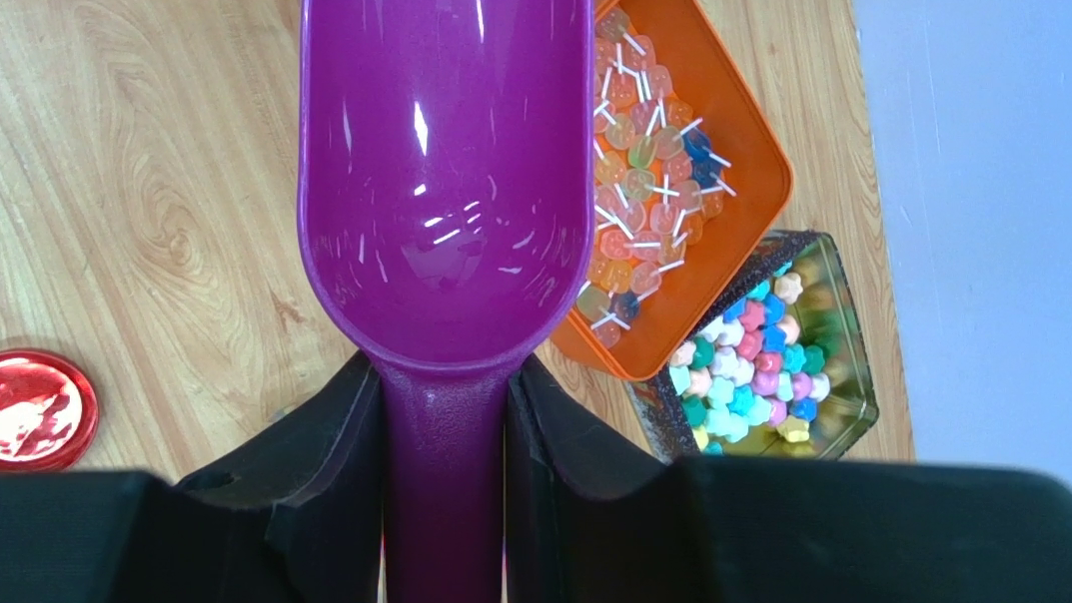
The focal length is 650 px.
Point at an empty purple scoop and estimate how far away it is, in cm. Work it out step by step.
Location: (450, 149)
Opposite edges: (310, 281), (582, 283)
Apparent size = √((582 - 310)² + (283 - 281)²) = 272 px
True size ≈ 4.8 cm
Distance from the camera = focal length · true size / apparent size = 650 · 4.8 / 272 = 11.5 cm
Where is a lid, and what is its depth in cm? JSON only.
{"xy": [16, 409], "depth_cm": 29.6}
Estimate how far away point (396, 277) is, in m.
0.118
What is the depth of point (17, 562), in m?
0.031
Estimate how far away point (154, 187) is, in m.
0.317
